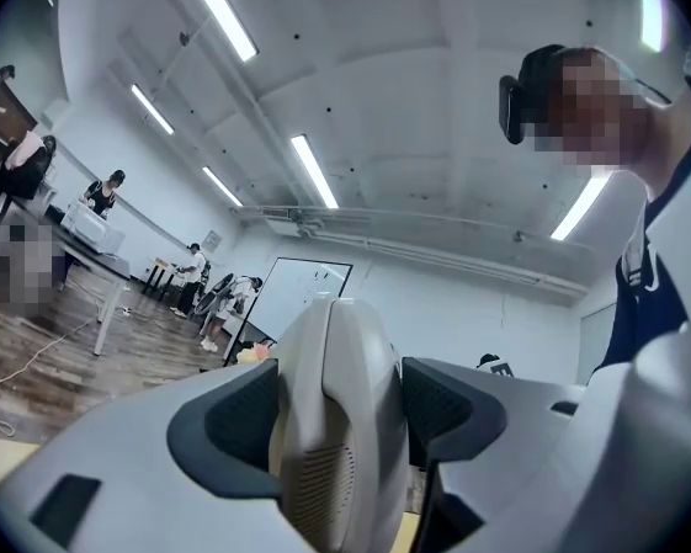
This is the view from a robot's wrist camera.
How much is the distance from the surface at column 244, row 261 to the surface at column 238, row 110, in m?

3.88 m

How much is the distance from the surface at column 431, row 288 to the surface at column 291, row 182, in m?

3.41 m

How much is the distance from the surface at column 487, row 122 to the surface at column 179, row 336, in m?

5.46 m

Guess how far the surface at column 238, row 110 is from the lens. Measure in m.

2.07 m

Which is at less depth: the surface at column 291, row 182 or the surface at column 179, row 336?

The surface at column 179, row 336

